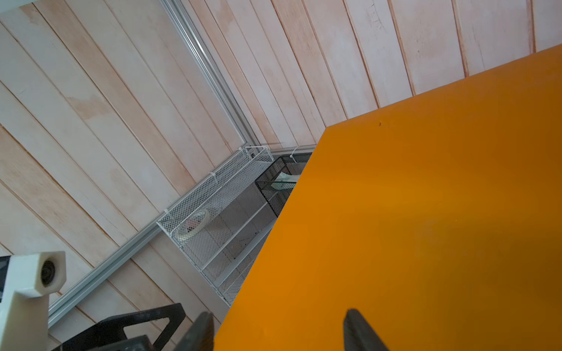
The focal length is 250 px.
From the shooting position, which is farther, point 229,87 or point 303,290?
point 229,87

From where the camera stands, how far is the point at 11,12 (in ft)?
1.67

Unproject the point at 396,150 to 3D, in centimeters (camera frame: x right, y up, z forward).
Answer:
(10.3, 2.1, 22.6)

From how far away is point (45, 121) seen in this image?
0.53m

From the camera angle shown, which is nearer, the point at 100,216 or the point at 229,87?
the point at 100,216

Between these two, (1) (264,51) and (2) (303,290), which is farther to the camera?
(1) (264,51)

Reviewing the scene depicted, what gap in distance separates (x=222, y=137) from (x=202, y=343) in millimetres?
700

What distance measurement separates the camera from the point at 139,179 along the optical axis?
0.62 metres

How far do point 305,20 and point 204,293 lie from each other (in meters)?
0.70

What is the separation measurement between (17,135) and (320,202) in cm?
63.7

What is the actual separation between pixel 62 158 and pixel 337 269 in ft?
2.11

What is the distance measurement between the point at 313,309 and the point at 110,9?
75.4cm

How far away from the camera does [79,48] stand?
1.851 feet

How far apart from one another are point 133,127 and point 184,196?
19.7 cm

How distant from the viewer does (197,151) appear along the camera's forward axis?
2.316ft

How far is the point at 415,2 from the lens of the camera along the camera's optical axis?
1.171 feet

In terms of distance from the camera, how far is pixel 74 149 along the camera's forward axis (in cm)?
55.7

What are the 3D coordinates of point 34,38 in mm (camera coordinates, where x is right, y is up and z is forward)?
(-509, 264, 525)

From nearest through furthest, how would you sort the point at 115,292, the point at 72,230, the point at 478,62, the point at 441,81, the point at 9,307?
the point at 9,307 < the point at 478,62 < the point at 441,81 < the point at 72,230 < the point at 115,292

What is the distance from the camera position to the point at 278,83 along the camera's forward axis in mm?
620

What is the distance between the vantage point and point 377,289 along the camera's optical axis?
13.9cm

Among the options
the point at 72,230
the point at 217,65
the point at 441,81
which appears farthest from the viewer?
the point at 217,65

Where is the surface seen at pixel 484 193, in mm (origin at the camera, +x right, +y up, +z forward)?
(118, -10, 144)
